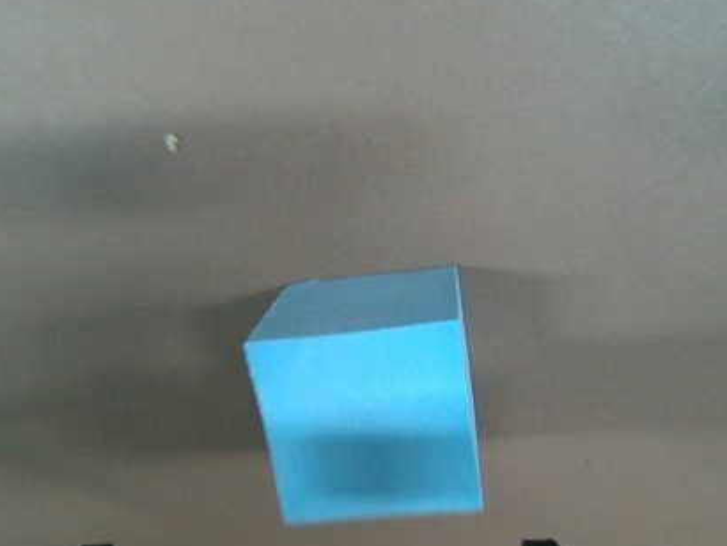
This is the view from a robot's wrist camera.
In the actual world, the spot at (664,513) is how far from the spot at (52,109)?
It's about 273 millimeters.
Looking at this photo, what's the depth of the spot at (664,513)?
It's 261 millimeters away.
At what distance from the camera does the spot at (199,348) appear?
Its depth is about 263 millimeters.
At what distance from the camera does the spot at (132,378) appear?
Roughly 269 millimeters from the viewpoint.
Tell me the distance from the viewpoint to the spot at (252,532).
It's roughly 282 millimeters from the lens.
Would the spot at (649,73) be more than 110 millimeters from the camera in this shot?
yes
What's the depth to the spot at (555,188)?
I'd estimate 234 millimeters.
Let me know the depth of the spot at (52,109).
About 244 millimeters.
